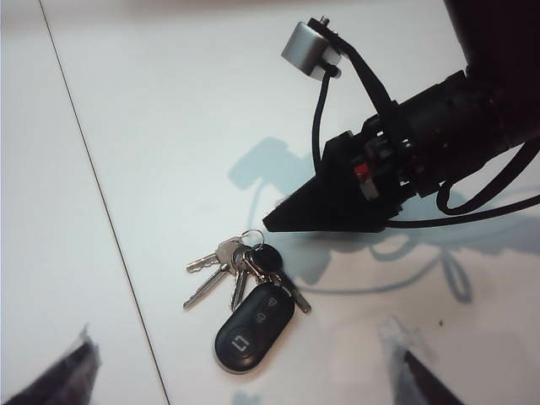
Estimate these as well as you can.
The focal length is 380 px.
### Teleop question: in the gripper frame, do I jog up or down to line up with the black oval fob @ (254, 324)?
You'd move down.

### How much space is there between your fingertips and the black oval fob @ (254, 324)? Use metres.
That's about 0.177 metres.

